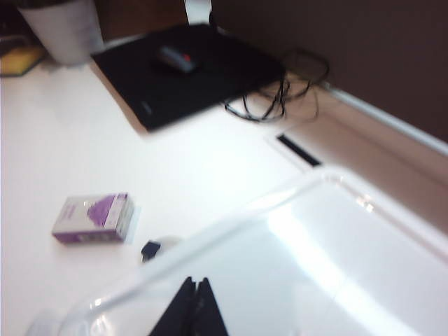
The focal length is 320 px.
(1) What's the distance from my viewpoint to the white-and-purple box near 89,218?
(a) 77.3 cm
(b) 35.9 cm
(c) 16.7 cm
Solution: (b)
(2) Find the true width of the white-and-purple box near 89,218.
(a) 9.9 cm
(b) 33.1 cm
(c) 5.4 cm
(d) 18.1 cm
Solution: (c)
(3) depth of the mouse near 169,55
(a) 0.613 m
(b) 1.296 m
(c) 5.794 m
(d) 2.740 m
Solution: (a)
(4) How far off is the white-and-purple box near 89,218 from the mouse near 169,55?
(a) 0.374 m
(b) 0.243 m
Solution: (a)
